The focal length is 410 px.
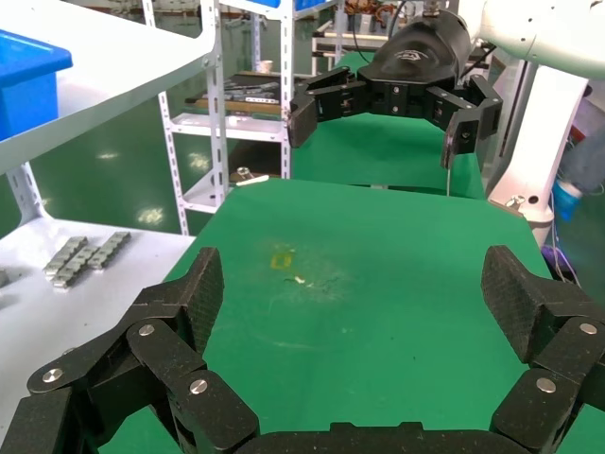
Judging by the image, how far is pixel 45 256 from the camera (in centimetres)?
74.1

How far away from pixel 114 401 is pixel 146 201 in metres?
2.18

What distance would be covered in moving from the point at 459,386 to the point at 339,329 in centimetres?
15.3

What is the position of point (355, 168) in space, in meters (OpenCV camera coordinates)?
(0.174, -0.187, 1.321)

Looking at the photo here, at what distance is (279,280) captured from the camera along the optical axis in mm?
590

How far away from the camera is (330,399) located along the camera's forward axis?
16.93 inches

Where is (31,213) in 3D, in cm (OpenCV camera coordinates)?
(-52.2, -2.6, 81.6)

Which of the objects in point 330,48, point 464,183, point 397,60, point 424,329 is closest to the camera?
point 397,60

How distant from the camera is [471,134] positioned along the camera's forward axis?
0.25 meters

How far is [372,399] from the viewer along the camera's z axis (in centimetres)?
43.1

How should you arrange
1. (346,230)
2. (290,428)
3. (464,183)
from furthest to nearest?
(464,183) > (346,230) > (290,428)

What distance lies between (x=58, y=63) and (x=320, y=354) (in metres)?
0.39

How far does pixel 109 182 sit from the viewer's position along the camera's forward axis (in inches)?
90.81

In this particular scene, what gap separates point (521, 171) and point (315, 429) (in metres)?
1.36

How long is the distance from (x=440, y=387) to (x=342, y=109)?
32.4 centimetres

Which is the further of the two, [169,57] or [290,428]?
[169,57]

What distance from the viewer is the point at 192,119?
1379mm

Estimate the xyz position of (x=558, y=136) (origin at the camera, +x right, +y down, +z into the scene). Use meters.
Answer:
(0.862, -0.305, 1.339)

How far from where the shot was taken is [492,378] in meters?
0.46

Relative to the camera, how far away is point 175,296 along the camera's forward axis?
12.5 centimetres

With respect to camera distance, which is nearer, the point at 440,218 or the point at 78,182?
the point at 440,218

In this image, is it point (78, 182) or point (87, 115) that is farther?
point (78, 182)

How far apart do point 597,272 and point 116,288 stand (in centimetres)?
214.2
